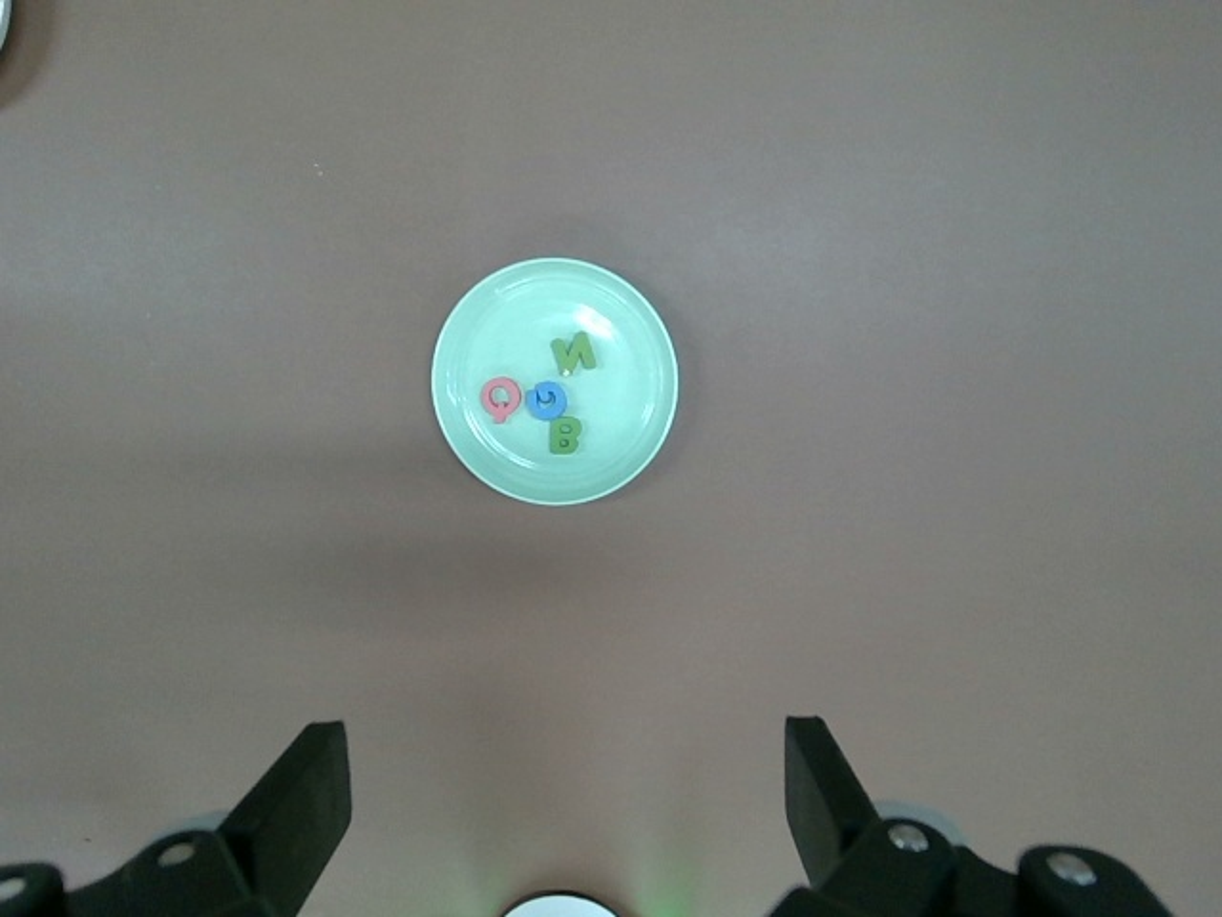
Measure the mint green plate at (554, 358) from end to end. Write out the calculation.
Physical size ≈ 19.9 cm
Edge pixels: (554, 258), (554, 505)
Size in pixels = 505 - 258 = 247 px
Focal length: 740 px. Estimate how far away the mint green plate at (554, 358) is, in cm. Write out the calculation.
Depth = focal length · physical size / size in pixels = 740 · 19.9 / 247 = 59.6 cm
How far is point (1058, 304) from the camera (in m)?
0.597
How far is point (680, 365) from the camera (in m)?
0.613
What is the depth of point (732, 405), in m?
0.618
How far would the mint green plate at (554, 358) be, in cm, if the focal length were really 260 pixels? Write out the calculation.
Depth = focal length · physical size / size in pixels = 260 · 19.9 / 247 = 20.9 cm
